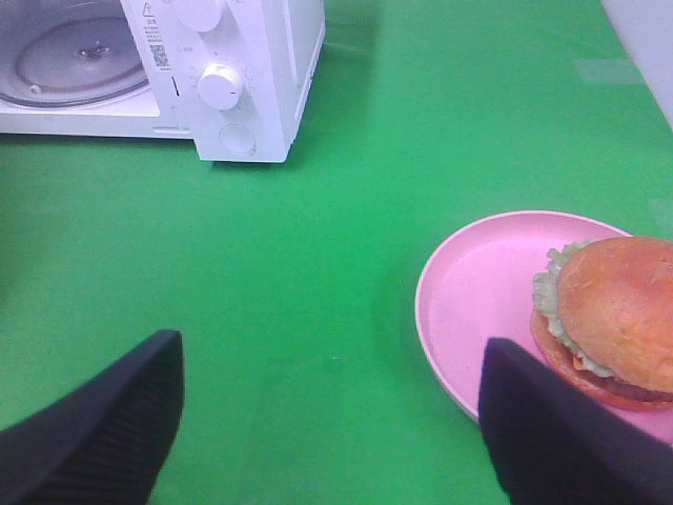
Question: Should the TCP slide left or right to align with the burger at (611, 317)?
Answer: right

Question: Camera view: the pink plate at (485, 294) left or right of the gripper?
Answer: right

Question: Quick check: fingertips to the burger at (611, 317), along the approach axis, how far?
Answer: 16.8 cm

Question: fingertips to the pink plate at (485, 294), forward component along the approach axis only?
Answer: 27.2 cm

